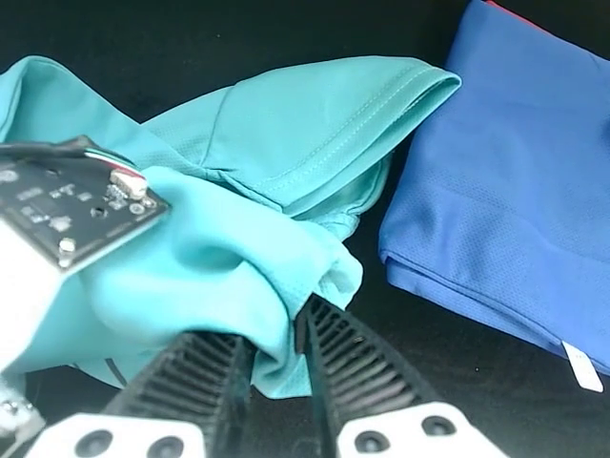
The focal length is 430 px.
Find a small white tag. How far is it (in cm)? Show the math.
Position in the image: (587, 377)
Endpoints: (571, 346), (594, 392)
Size in the image = sqrt((594 - 571)^2 + (392 - 346)^2) = 51 px
True size: about 2.1 cm
Depth = focal length * true size / size in the image = 430 * 2.1 / 51 = 17.7 cm
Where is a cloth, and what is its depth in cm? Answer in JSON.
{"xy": [497, 224], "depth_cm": 19.7}
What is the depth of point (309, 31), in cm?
24.6
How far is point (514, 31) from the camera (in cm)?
22.5
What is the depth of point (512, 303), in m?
0.187
